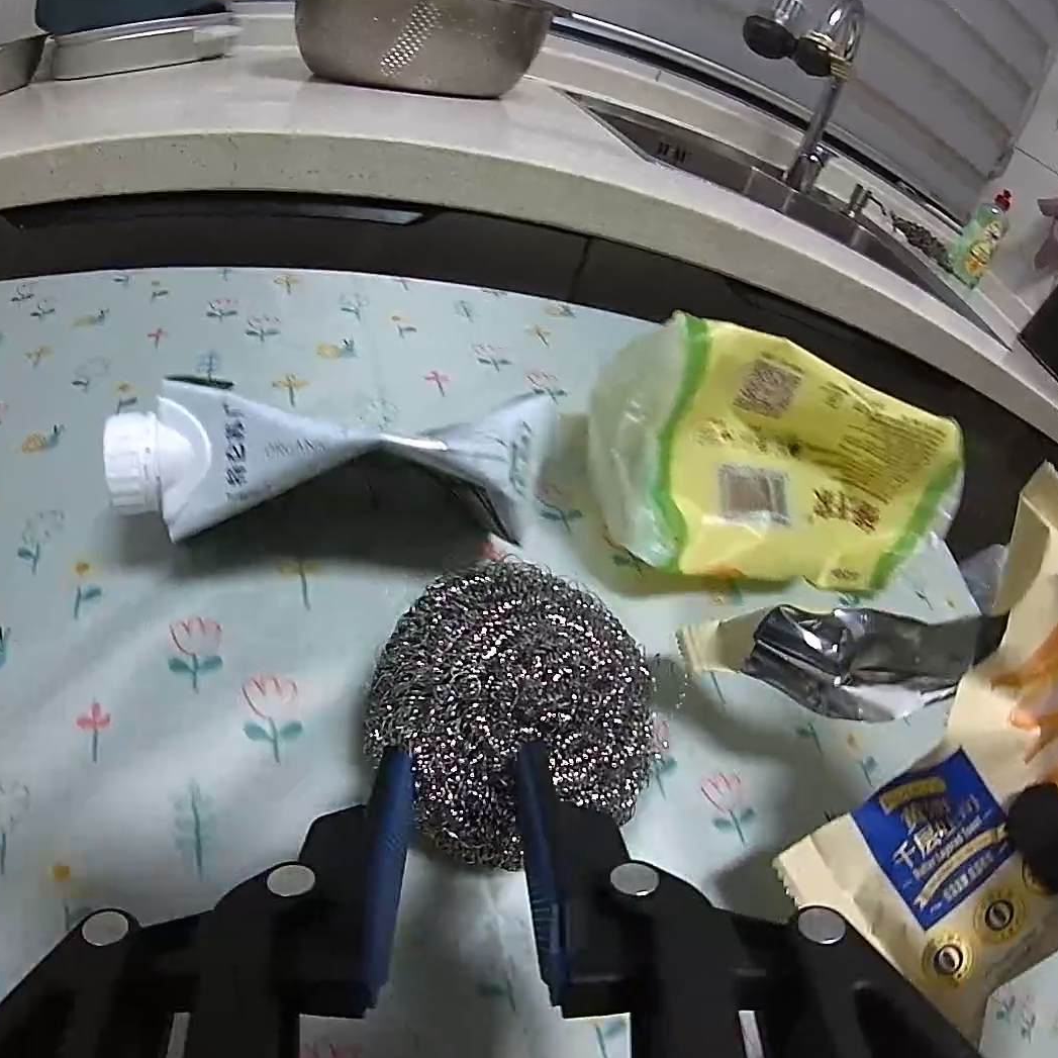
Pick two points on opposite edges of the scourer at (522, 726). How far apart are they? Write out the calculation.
Physical span ≈ 7.4 cm
Edge pixels: (375, 660), (648, 783)
Span in the image = √((648 − 375)² + (783 − 660)²) = 299 px
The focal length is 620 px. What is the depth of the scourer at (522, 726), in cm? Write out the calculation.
Depth = focal length × physical span ÷ span in the image = 620 × 7.4 ÷ 299 = 15.3 cm
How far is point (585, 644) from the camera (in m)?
0.15
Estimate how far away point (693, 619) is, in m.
0.21
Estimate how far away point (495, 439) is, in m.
0.15
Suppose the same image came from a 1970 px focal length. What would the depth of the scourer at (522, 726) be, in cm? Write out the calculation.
Depth = focal length × physical span ÷ span in the image = 1970 × 7.4 ÷ 299 = 48.8 cm
